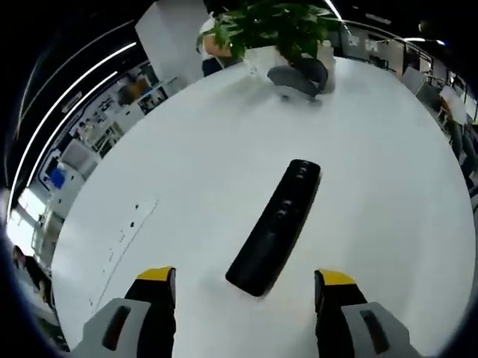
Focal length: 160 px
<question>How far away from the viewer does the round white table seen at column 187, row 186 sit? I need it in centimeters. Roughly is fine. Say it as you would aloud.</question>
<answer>Twenty-two centimetres</answer>
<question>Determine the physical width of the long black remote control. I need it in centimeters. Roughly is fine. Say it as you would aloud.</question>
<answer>Four centimetres</answer>
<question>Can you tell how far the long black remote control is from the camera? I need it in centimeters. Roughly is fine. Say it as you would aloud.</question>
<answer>Fifteen centimetres</answer>
